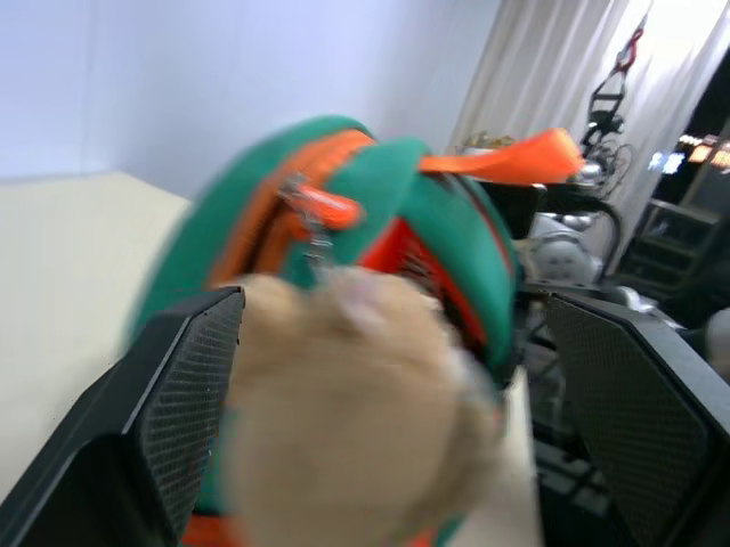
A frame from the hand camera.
- how far is pixel (587, 356) from pixel (639, 524) in real life
In cm, please. No need to be exact.
- 3 cm.
- Find the depth of pixel (587, 356).
A) 29 cm B) 19 cm C) 13 cm D) 9 cm
- D) 9 cm
- distance from camera to pixel (639, 524)?
A) 7 cm B) 5 cm C) 10 cm D) 3 cm
- A) 7 cm
